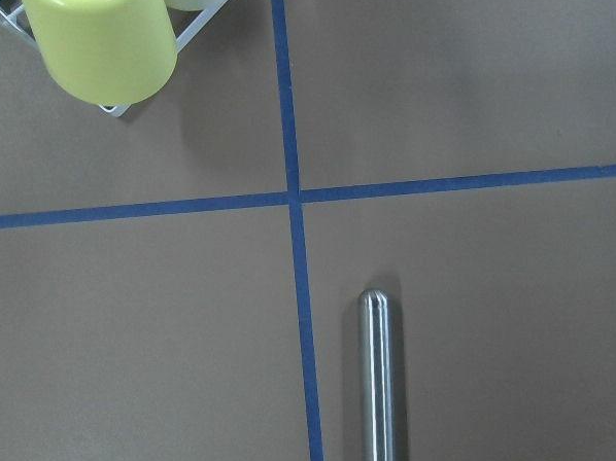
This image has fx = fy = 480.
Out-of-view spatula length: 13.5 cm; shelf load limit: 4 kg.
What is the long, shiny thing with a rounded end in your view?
It is a silver metal rod or bar.
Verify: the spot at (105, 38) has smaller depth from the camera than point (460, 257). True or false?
true
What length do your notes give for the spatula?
13.5 cm
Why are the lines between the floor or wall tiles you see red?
They're blue, not red.
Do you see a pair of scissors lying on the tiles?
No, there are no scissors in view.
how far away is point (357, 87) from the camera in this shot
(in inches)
14.3in
